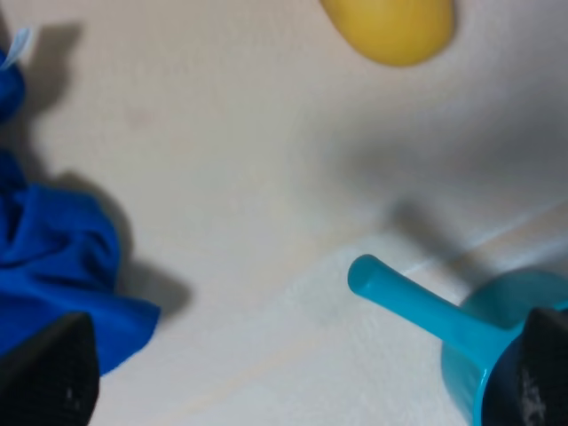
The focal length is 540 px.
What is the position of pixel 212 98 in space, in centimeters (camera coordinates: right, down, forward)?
(-3.6, -5.7, 27.9)

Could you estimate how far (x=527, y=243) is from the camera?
287 millimetres

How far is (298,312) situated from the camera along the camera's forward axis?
285 millimetres

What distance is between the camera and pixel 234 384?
285 mm

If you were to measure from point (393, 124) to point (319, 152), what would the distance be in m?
0.041

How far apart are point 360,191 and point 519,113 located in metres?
0.092

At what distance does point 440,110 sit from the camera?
28.4 cm

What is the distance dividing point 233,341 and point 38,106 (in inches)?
6.14

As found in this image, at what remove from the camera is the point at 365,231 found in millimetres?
284

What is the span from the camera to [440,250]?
0.939 ft

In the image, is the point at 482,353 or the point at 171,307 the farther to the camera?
the point at 171,307

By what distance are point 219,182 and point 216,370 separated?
0.099 m

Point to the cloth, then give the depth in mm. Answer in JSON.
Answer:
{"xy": [53, 267], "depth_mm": 253}

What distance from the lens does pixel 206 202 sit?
281 millimetres

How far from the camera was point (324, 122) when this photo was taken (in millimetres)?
281

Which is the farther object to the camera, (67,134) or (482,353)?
(67,134)

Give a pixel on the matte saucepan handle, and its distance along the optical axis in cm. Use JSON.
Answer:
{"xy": [404, 297], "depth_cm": 20.1}

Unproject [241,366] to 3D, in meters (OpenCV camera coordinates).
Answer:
(-0.021, 0.083, 0.285)
